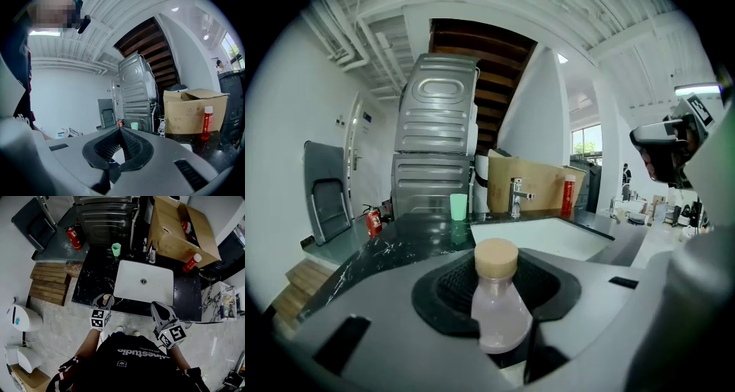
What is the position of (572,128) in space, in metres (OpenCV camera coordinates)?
(2.784, -2.259, 3.182)

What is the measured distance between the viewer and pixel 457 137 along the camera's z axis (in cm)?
68.8

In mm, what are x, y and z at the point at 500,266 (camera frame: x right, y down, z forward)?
(7, 53, 78)

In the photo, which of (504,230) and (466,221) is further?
(466,221)

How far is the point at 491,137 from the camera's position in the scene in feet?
7.474

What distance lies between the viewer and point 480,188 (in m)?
1.479

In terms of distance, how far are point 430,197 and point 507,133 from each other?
191.1cm

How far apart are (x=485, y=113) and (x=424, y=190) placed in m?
1.735

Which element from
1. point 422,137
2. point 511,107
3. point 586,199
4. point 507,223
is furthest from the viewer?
point 511,107

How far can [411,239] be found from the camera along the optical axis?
258 millimetres

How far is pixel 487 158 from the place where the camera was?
142.6cm

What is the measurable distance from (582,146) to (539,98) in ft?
10.881

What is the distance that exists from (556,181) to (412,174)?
879mm

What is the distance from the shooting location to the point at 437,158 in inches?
26.52

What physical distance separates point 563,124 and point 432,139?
1.109m

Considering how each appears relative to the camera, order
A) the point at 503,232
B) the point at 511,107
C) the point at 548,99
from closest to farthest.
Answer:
the point at 503,232, the point at 548,99, the point at 511,107

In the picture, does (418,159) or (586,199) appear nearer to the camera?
(418,159)

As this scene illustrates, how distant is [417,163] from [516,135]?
1560 millimetres

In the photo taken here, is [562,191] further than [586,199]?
No

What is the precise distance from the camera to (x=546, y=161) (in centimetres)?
112.6

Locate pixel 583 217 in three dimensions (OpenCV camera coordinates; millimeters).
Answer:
(480, 119, 507)

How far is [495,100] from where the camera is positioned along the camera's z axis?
1512 millimetres

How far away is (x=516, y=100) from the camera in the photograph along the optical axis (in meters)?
1.617
